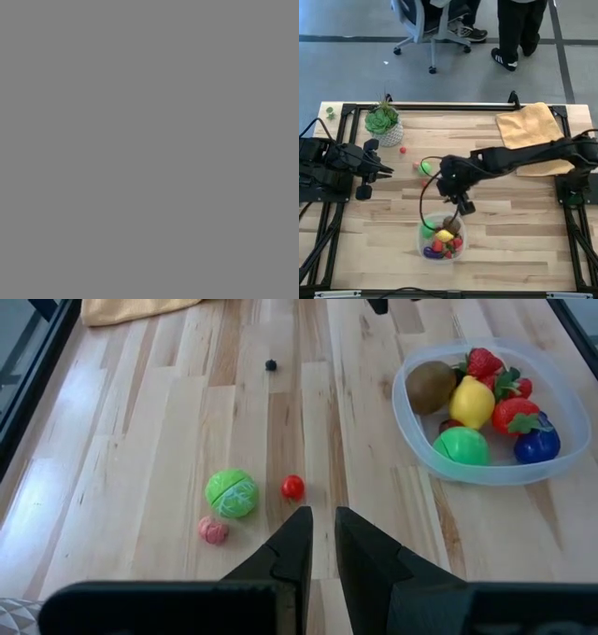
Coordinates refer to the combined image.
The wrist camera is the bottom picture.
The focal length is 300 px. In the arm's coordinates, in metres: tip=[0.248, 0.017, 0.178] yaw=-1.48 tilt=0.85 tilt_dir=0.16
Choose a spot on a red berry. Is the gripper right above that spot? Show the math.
Red berry: pixel (291, 487)
Where the gripper would land: (330, 589)
Error right in the image ≈ -0.035 m
Error up in the image ≈ 0.094 m
Image right, in the arm's axes = (cos(yaw), sin(yaw)) = (cos(-1.48), sin(-1.48)) = (0.091, -0.996)
Image up, in the arm's axes = (-sin(yaw), cos(yaw)) = (0.996, 0.091)
Move = error right × image right + error up × image up = -0.035 × (0.091, -0.996) + 0.094 × (0.996, 0.091) = (0.090, 0.043) m
Goal = tip + move = (0.248, 0.017) + (0.090, 0.043) = (0.338, 0.060) m
Length of the move = √(0.090² + 0.043²) = 0.100 m
Lined up (within 0.02 m)? 0.100 ≥ 0.02, so no
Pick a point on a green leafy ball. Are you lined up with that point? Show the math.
Green leafy ball: pixel (231, 494)
Where the gripper would land: (330, 589)
Error right in the image ≈ -0.088 m
Error up in the image ≈ 0.078 m
Image right, in the arm's axes = (cos(yaw), sin(yaw)) = (cos(-1.48), sin(-1.48)) = (0.091, -0.996)
Image up, in the arm's axes = (-sin(yaw), cos(yaw)) = (0.996, 0.091)
Move = error right × image right + error up × image up = -0.088 × (0.091, -0.996) + 0.078 × (0.996, 0.091) = (0.070, 0.095) m
Goal = tip + move = (0.248, 0.017) + (0.070, 0.095) = (0.318, 0.112) m
Length of the move = √(0.070² + 0.095²) = 0.118 m
Lined up (within 0.02 m)? 0.118 ≥ 0.02, so no
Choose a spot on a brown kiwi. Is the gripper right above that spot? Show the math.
Brown kiwi: pixel (429, 385)
Where the gripper would land: (330, 589)
Error right in the image ≈ 0.112 m
Error up in the image ≈ 0.193 m
Image right, in the arm's axes = (cos(yaw), sin(yaw)) = (cos(-1.48), sin(-1.48)) = (0.091, -0.996)
Image up, in the arm's axes = (-sin(yaw), cos(yaw)) = (0.996, 0.091)
Move = error right × image right + error up × image up = 0.112 × (0.091, -0.996) + 0.193 × (0.996, 0.091) = (0.202, -0.094) m
Goal = tip + move = (0.248, 0.017) + (0.202, -0.094) = (0.450, -0.077) m
Length of the move = √(0.202² + (-0.094)²) = 0.223 m
Lined up (within 0.02 m)? 0.223 ≥ 0.02, so no
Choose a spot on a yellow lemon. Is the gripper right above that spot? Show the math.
Yellow lemon: pixel (472, 399)
Where the gripper would land: (330, 589)
Error right in the image ≈ 0.151 m
Error up in the image ≈ 0.173 m
Image right, in the arm's axes = (cos(yaw), sin(yaw)) = (cos(-1.48), sin(-1.48)) = (0.091, -0.996)
Image up, in the arm's axes = (-sin(yaw), cos(yaw)) = (0.996, 0.091)
Move = error right × image right + error up × image up = 0.151 × (0.091, -0.996) + 0.173 × (0.996, 0.091) = (0.186, -0.135) m
Goal = tip + move = (0.248, 0.017) + (0.186, -0.135) = (0.434, -0.118) m
Length of the move = √(0.186² + (-0.135)²) = 0.230 m
Lined up (within 0.02 m)? 0.230 ≥ 0.02, so no
